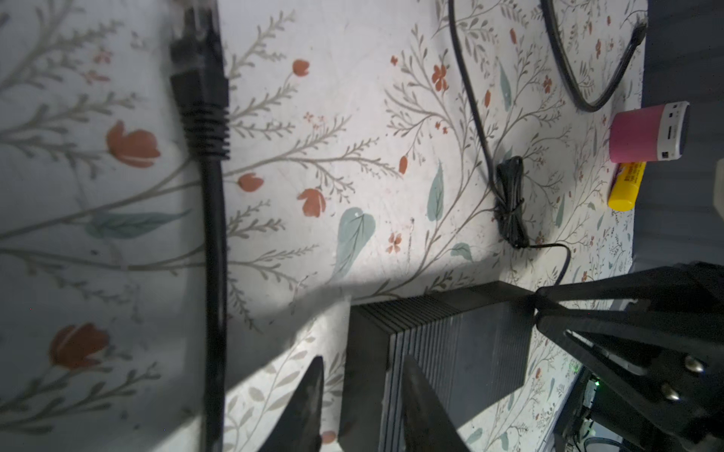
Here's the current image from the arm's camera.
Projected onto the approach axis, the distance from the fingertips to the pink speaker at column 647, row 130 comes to 24.8 centimetres.
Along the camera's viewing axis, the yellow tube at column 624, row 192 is 33.8 centimetres out.
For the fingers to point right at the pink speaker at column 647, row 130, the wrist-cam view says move up.
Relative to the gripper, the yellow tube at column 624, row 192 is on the right.
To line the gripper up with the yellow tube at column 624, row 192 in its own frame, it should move 35.4 centimetres to the right and 2.6 centimetres down.
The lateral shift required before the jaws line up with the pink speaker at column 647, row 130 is 33.9 centimetres to the right.
